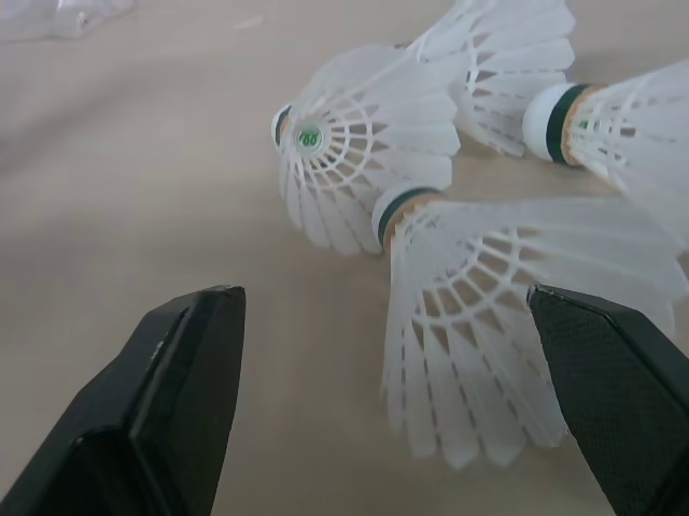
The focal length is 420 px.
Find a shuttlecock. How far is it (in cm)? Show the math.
Position in the image: (369, 128)
Endpoints: (290, 216), (442, 72)
Size in the image = √((442 - 290)² + (216 - 72)²) = 209 px
Physical size ≈ 7.3 cm
Distance = focal length · physical size / size in the image = 420 · 7.3 / 209 = 14.7 cm
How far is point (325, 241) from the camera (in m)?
0.149
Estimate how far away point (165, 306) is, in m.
0.077
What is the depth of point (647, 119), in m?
0.116
